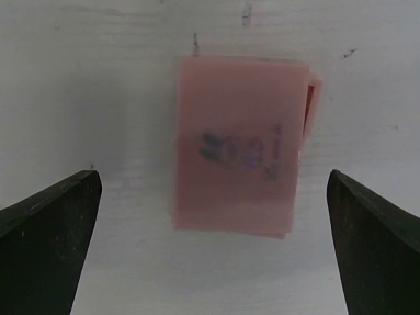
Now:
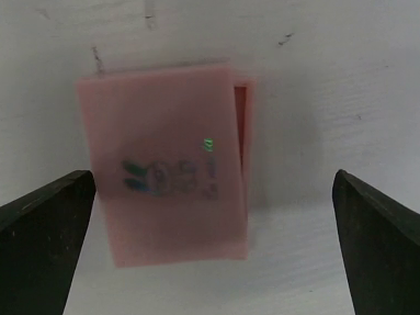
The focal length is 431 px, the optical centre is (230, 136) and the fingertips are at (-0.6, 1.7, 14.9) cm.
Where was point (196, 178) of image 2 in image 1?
[262, 157]
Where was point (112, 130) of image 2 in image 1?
[201, 104]
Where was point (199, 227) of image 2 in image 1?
[254, 202]
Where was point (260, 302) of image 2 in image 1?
[285, 283]
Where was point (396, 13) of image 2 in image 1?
out of view
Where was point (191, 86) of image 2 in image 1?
[273, 77]
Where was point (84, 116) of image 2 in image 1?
[181, 89]
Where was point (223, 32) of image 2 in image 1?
[302, 38]
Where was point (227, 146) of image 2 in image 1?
[293, 133]
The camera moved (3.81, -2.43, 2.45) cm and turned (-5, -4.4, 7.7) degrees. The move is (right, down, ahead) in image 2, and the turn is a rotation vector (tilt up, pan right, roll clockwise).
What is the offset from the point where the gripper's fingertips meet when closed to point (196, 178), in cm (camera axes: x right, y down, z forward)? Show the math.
Match in image 1: (262, 157)
Lens distortion: small
With the camera's turn undone = (262, 157) rotated by (5, 4.4, -7.7) degrees = (295, 113)
Disparity in x = 295 - 196 = 99 px
Pixels from centre = 295 - 230 = 65 px
Depth = (focal length * move right - pixels from centre * move ahead) / disparity = (431 * 3.81 - 65 * 2.45) / 99 = (1642.11 - 159.25) / 99 = 1482.86 / 99 = 15.0 cm
Right of the camera = (x - centre x) * depth / focal length = (196 - 230) * 15.0 / 431 = -1.2 cm
Down from the camera = (y - centre y) * depth / focal length = (178 - 136) * 15.0 / 431 = 1.5 cm
From the fingertips = (right, down, depth) - fingertips = (-1.2, 1.5, 15.0) - (-0.6, 1.7, 14.9) = (-0.6, -0.2, 0.1) cm
Between the fingers? yes
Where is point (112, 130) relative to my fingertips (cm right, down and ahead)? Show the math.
Match in image 1: (201, 104)
Lens distortion: small
With the camera's turn undone = (201, 104) rotated by (5, 4.4, -7.7) degrees = (227, 68)
Disparity in x = 227 - 112 = 115 px
Pixels from centre = 227 - 230 = -3 px
Depth = (focal length * move right - pixels from centre * move ahead) / disparity = (431 * 3.81 - (-3) * 2.45) / 115 = (1642.11 - (-7.35)) / 115 = 1649.46 / 115 = 14.3 cm
Right of the camera = (x - centre x) * depth / focal length = (112 - 230) * 14.3 / 431 = -3.9 cm
Down from the camera = (y - centre y) * depth / focal length = (130 - 136) * 14.3 / 431 = -0.2 cm
From the fingertips = (right, down, depth) - fingertips = (-3.9, -0.2, 14.3) - (-0.6, 1.7, 14.9) = (-3.3, -1.9, -0.6) cm
Between the fingers? maybe
